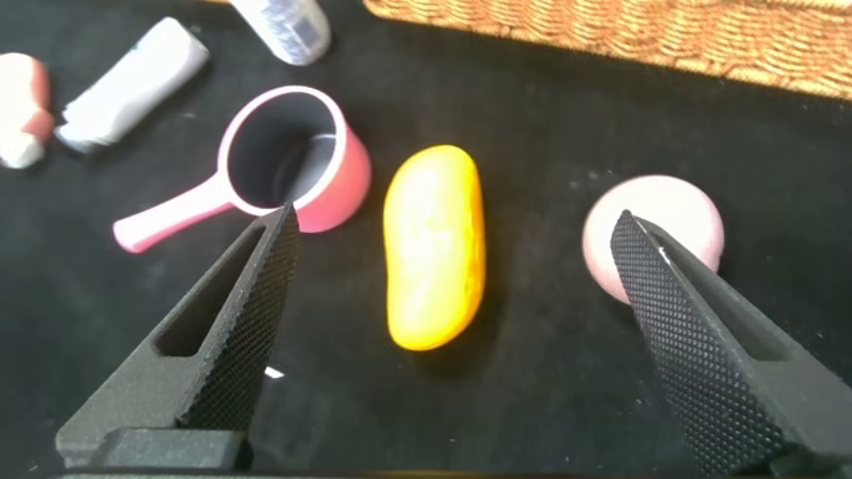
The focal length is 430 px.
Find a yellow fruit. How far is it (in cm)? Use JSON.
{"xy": [433, 201], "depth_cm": 23.7}
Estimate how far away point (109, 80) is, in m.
0.360
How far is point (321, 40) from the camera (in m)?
0.336
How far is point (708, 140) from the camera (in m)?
0.252
